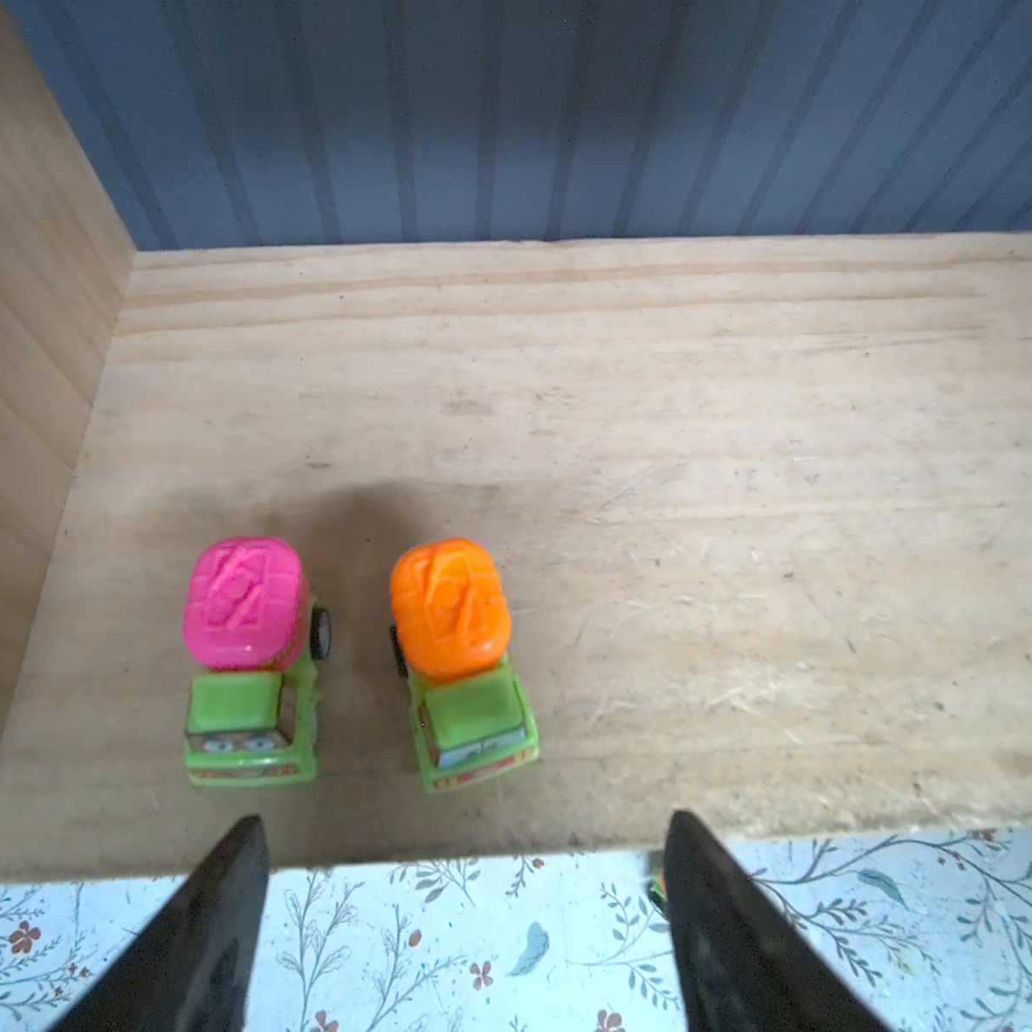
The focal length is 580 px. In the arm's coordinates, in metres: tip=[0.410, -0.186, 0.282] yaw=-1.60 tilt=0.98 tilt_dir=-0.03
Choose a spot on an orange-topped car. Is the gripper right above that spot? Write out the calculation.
Orange-topped car: pixel (472, 715)
Where the gripper would land: (459, 856)
Offset right in the image ≈ 0.003 m
Offset up in the image ≈ 0.025 m
Image right, in the arm's axes = (cos(yaw), sin(yaw)) = (cos(-1.60), sin(-1.60)) = (-0.029, -1.000)
Image up, in the arm's axes = (-sin(yaw), cos(yaw)) = (1.000, -0.029)
Move = offset right · image right + offset up · image up = 0.003 · (-0.029, -1.000) + 0.025 · (1.000, -0.029) = (0.025, -0.004) m
Goal = tip + move = (0.410, -0.186) + (0.025, -0.004) = (0.435, -0.190) m
Distance to move = √(0.025² + (-0.004)²) = 0.025 m
Lined up (within 0.02 m)? 0.025 ≥ 0.02, so no
